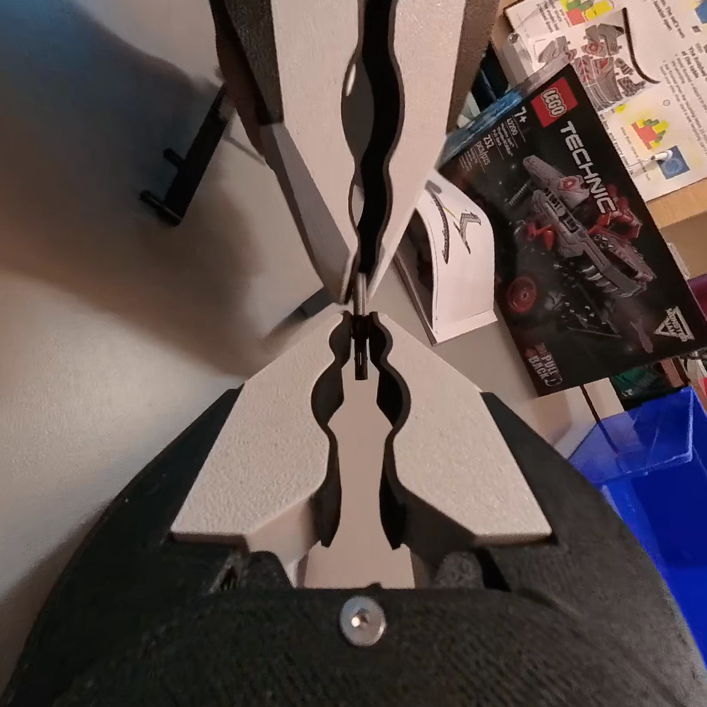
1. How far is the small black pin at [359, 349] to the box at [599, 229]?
Somewhere around 30.0 cm.
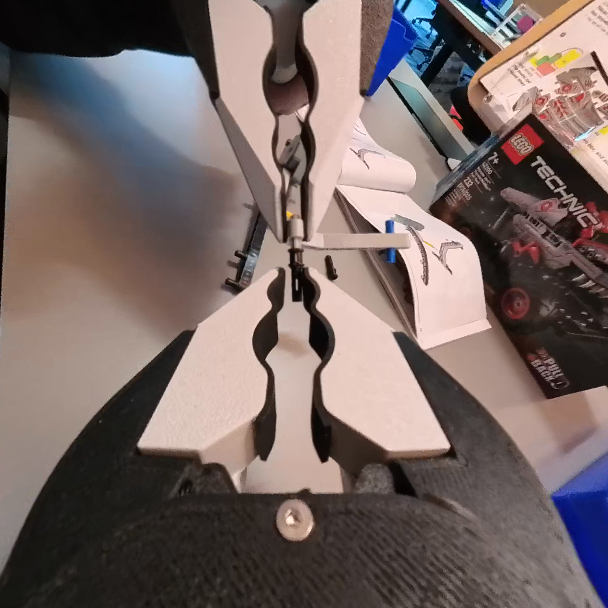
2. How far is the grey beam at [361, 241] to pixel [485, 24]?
Somewhere around 267.6 cm.
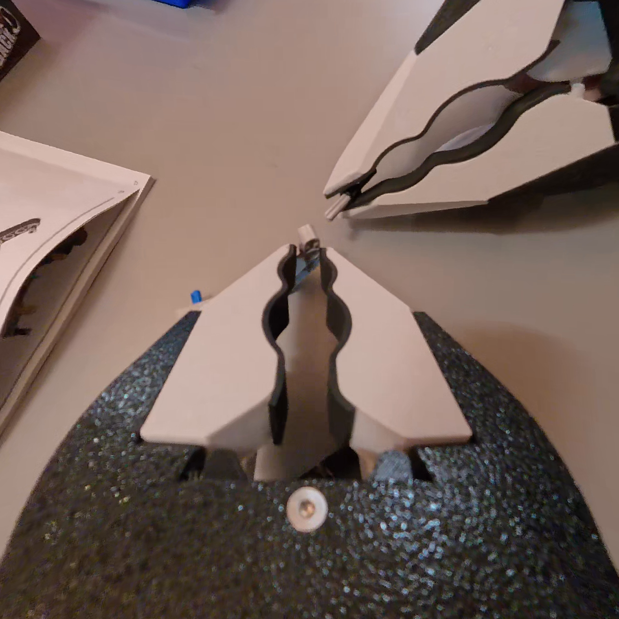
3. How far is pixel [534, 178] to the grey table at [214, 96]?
Somewhere around 19.0 cm.
